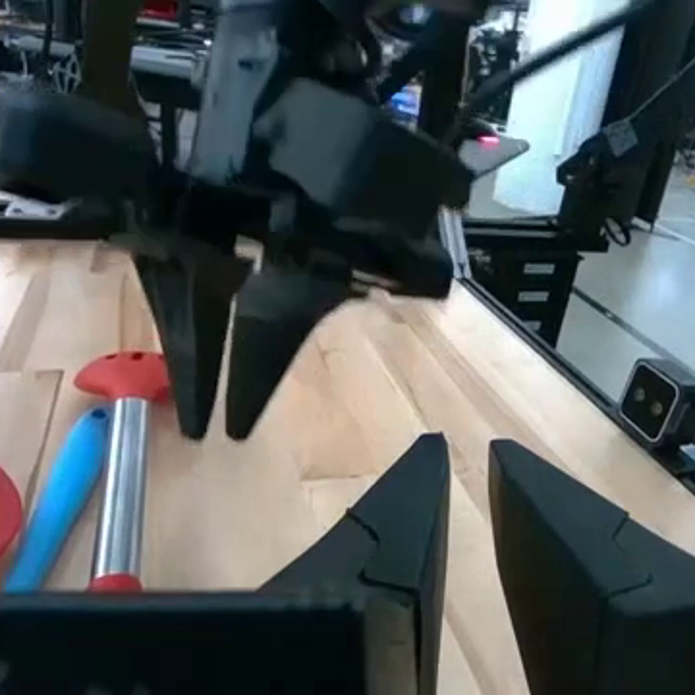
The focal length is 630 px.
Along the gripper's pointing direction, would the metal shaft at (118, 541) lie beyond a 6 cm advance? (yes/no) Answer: Yes.
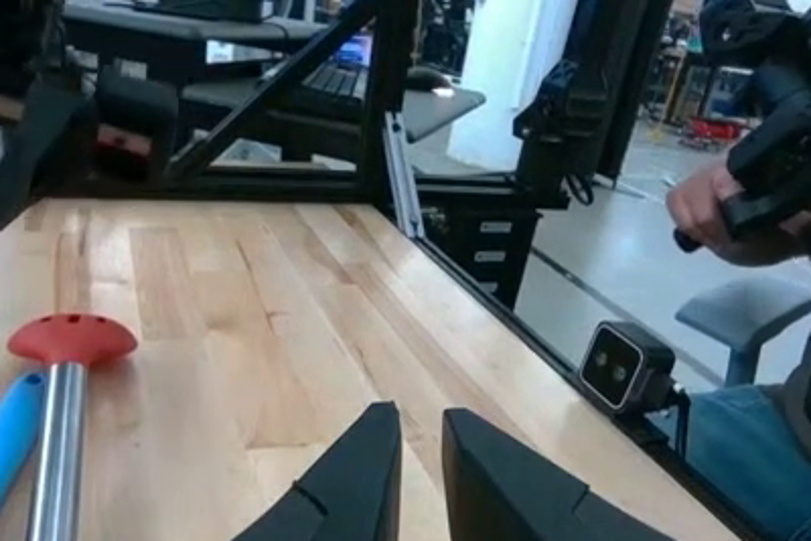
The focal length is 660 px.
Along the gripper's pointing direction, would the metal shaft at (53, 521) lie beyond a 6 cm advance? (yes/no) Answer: Yes.
